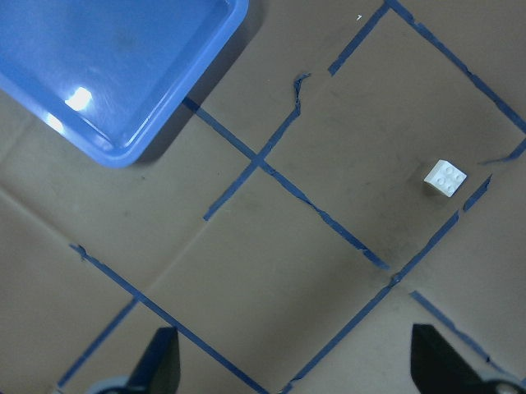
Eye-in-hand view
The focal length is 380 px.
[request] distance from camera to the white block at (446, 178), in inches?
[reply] roughly 17.5in
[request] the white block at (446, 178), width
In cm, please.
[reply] roughly 3.6cm
